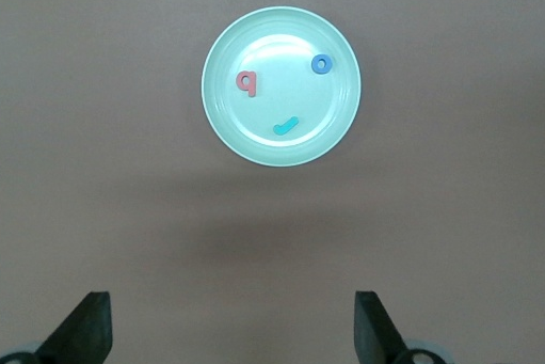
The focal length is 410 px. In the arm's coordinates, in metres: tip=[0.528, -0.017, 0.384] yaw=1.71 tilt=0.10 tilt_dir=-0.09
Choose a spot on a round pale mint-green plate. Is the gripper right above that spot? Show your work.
Round pale mint-green plate: at (225, 113)
Spot straight below the gripper: (259, 138)
Gap right in the picture ≈ -0.042 m
Gap up in the picture ≈ 0.033 m
Picture right, in the arm's axes = (cos(yaw), sin(yaw)) = (cos(1.71), sin(1.71)) = (-0.139, 0.990)
Picture up, in the arm's axes = (-sin(yaw), cos(yaw)) = (-0.990, -0.139)
Move = gap right · picture right + gap up · picture up = -0.042 · (-0.139, 0.990) + 0.033 · (-0.990, -0.139) = (-0.027, -0.046) m
New position = tip + move = (0.528, -0.017) + (-0.027, -0.046) = (0.501, -0.063) m
Distance to move = √((-0.027)² + (-0.046)²) = 0.053 m
Lined up (within 0.02 m)? 0.053 ≥ 0.02, so no
